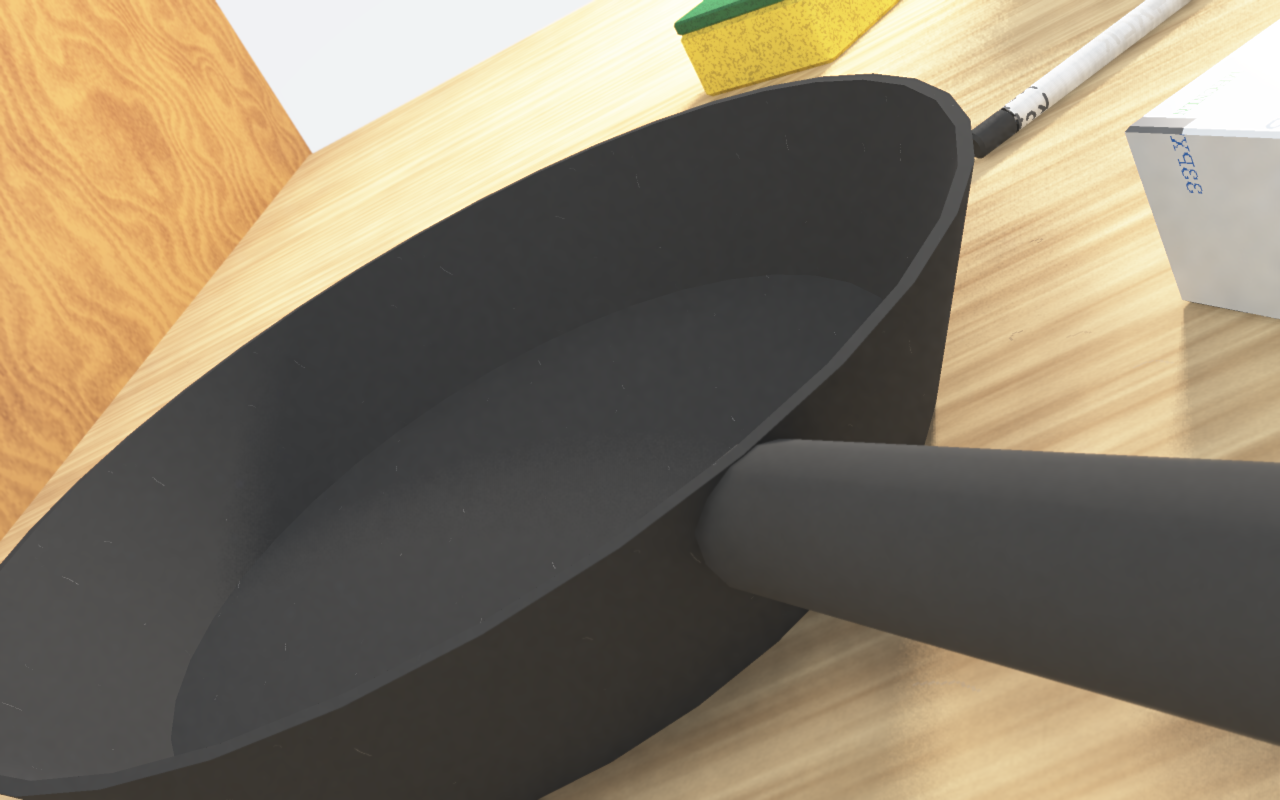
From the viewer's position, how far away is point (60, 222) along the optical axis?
64.4cm

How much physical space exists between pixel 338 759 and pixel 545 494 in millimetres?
116

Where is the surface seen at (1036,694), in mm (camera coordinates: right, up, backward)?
(54, -40, -170)

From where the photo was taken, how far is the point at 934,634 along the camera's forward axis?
12.8 centimetres

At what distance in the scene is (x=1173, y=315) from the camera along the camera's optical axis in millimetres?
232

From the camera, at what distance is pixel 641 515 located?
0.838 feet

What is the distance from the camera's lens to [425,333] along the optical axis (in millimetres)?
375

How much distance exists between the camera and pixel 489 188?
610 mm

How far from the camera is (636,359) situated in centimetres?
32.7

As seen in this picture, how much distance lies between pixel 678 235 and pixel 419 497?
10.3cm

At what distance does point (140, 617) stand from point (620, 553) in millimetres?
186

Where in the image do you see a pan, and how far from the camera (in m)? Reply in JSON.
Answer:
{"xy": [564, 435], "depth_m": 0.308}

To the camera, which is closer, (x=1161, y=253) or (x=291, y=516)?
(x=1161, y=253)

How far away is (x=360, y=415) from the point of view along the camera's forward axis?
366 millimetres

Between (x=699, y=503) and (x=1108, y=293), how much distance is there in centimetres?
12.3

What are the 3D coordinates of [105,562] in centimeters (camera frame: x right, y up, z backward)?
(-13.2, -4.0, -31.1)

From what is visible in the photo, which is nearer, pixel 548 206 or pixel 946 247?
pixel 946 247

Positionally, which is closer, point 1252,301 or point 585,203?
point 1252,301
